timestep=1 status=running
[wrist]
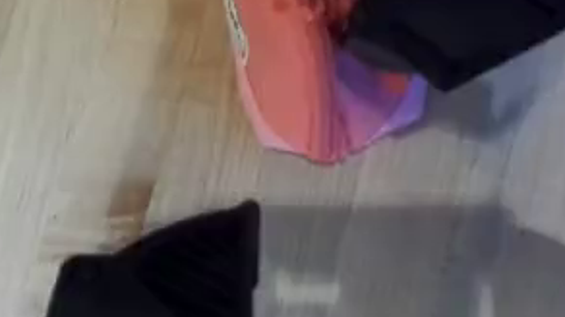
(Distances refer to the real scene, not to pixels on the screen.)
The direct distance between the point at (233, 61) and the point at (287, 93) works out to 0.063 meters.
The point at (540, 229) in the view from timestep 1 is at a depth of 0.319 meters.
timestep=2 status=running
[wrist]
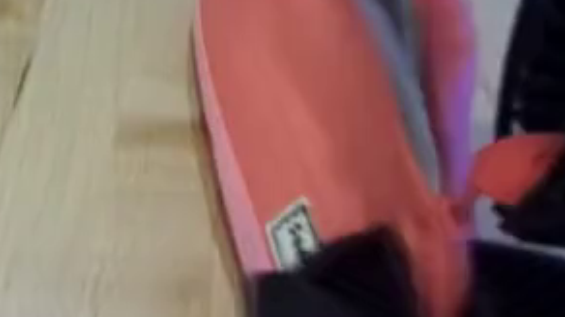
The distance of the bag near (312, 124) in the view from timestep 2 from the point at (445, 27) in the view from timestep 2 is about 0.052 meters.
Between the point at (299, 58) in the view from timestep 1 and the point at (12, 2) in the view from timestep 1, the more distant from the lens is the point at (12, 2) in the view from timestep 1.
